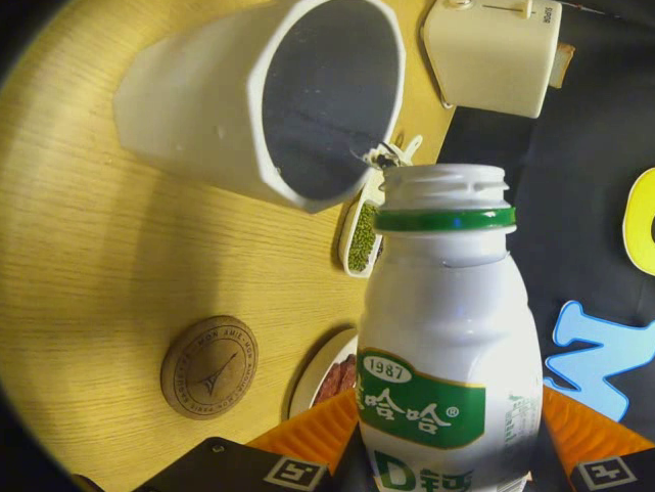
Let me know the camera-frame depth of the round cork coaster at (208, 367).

It's roughly 0.246 metres from the lens.

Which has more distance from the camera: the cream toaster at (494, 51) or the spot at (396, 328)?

The cream toaster at (494, 51) is deeper.

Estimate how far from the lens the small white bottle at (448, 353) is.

That's 0.073 metres.

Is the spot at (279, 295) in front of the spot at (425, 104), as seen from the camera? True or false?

True.

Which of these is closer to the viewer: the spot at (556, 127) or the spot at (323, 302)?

The spot at (323, 302) sits closer.

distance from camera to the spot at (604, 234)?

Depth: 0.538 metres.

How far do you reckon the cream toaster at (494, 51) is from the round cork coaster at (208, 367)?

The distance is about 0.483 metres.

